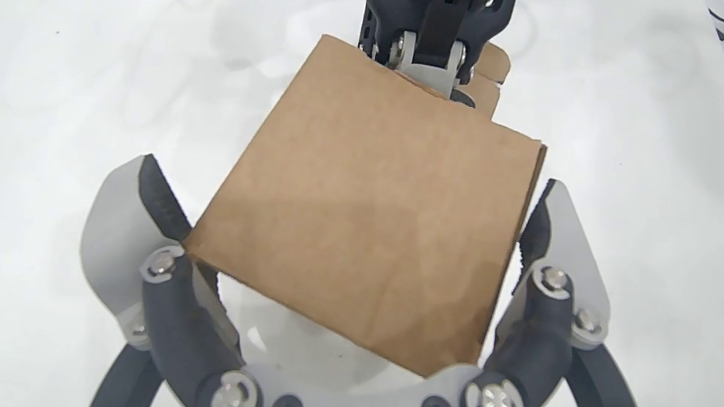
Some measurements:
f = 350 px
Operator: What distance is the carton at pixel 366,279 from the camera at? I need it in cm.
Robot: 8.9
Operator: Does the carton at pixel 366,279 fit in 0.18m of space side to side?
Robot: yep
